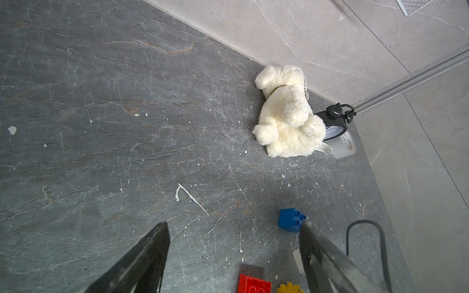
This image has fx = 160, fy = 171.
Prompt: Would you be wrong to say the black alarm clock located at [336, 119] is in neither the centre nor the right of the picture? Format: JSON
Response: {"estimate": "yes"}

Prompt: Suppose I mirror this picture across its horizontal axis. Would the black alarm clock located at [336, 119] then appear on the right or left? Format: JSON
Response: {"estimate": "right"}

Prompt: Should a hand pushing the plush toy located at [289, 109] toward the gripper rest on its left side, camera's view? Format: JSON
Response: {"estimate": "no"}

